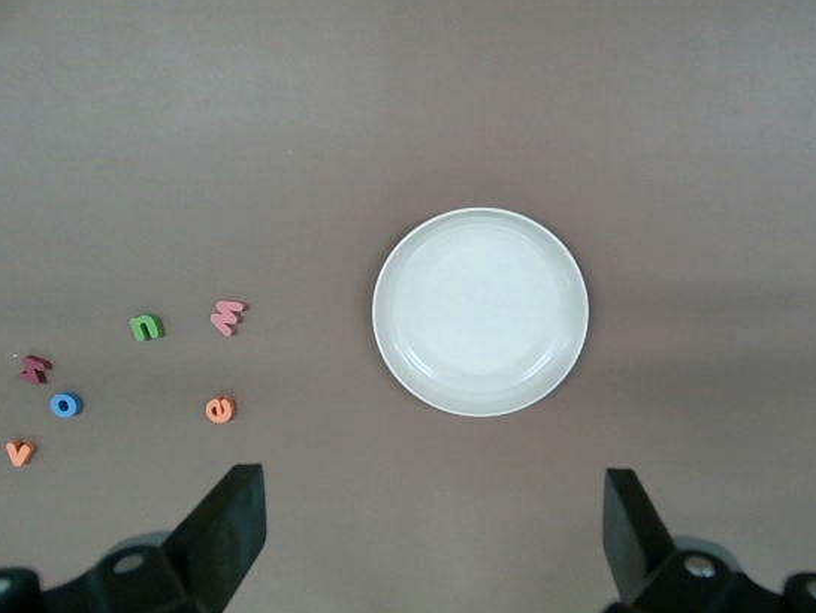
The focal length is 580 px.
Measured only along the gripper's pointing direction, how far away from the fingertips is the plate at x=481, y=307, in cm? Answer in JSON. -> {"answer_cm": 38.7}
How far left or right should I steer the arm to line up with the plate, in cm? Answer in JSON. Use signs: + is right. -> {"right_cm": 1.9}
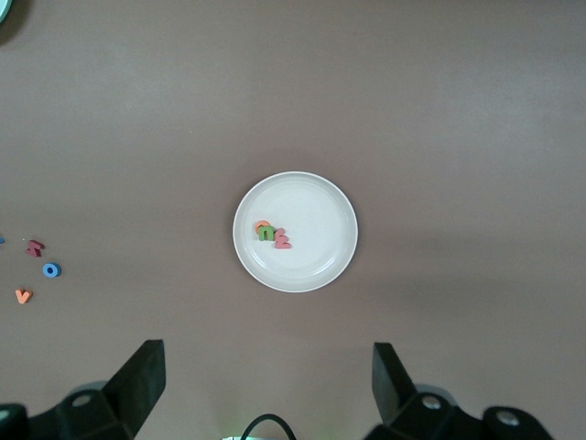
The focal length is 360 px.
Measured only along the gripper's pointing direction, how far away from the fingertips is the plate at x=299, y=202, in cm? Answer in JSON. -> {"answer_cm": 41.8}
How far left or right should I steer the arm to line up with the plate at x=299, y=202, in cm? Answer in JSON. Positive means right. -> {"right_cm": 2.2}
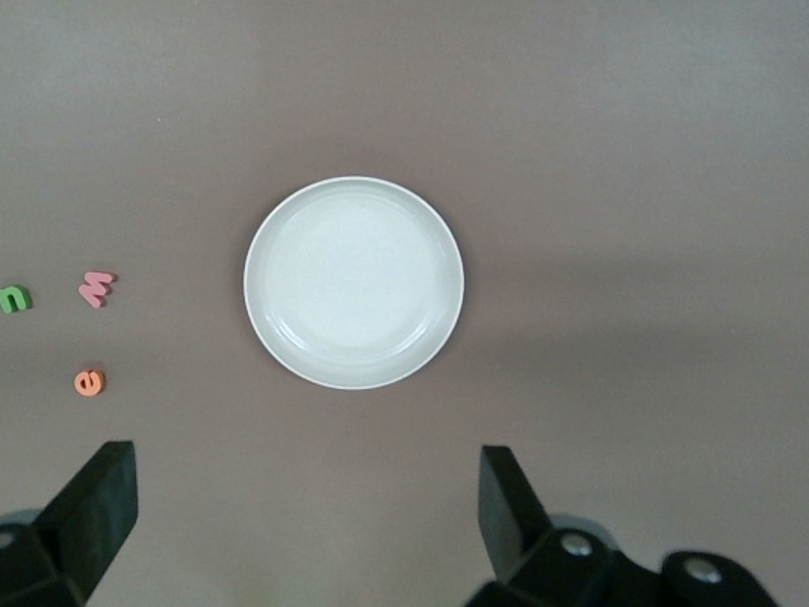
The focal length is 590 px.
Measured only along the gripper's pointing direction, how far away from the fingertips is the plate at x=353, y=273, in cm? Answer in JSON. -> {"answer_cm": 38.4}
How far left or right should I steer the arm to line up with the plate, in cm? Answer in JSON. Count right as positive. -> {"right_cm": 1.6}
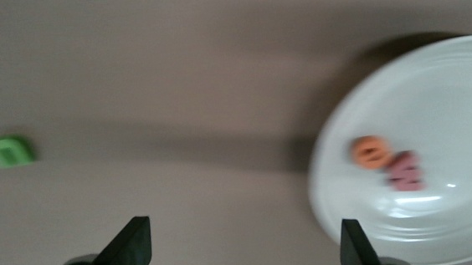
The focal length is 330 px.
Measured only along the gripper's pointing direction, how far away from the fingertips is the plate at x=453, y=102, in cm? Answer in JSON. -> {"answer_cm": 7.0}
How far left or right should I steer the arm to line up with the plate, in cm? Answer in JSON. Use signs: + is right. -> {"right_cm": 14.1}
